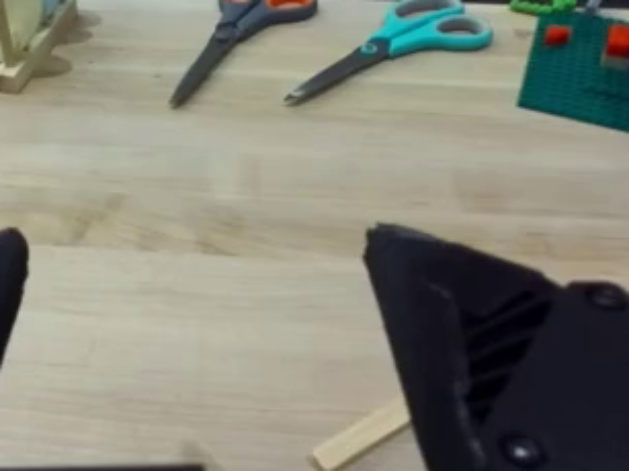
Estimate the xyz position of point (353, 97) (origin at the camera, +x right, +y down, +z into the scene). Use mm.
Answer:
(26, -97, 529)

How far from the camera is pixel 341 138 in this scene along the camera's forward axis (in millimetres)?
491

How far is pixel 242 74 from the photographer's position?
0.536 metres

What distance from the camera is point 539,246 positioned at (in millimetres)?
436

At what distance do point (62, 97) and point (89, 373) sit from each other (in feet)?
0.767

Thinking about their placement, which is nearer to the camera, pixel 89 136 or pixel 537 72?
pixel 89 136

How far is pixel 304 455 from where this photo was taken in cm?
32.4

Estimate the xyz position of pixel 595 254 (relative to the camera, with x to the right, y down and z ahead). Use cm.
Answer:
(14.9, 1.0, 43.7)

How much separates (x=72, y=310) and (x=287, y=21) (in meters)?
0.333

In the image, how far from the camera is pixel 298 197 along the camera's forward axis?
1.454ft

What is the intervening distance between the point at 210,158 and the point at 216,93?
74 millimetres

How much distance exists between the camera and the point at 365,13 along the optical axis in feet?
2.040

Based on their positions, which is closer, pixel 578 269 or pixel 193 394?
pixel 193 394

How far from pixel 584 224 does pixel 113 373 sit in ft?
0.913

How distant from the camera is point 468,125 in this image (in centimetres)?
51.7

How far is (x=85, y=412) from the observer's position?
1.060 ft

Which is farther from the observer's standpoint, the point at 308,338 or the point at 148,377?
the point at 308,338

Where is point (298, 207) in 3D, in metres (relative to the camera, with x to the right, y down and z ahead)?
(-0.010, -0.016, 0.437)

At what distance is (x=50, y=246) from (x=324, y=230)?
15.2 centimetres

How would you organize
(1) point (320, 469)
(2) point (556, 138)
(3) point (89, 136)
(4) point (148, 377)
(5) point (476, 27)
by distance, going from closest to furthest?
(1) point (320, 469)
(4) point (148, 377)
(3) point (89, 136)
(2) point (556, 138)
(5) point (476, 27)

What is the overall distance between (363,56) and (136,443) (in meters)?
0.345

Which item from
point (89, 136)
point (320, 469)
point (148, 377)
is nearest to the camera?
point (320, 469)

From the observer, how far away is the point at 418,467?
32.8 cm
